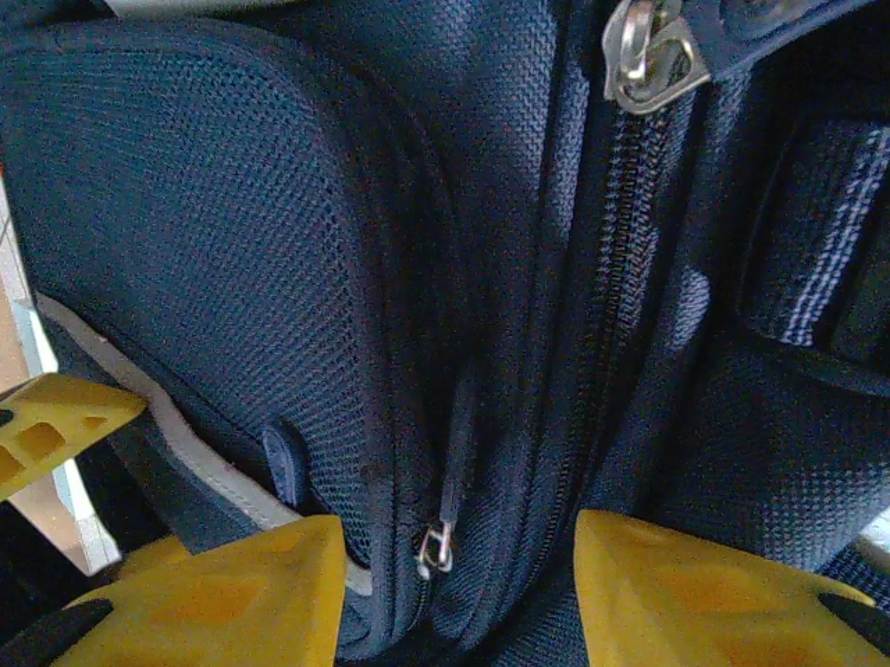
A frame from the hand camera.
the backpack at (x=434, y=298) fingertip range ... 1.7 inches
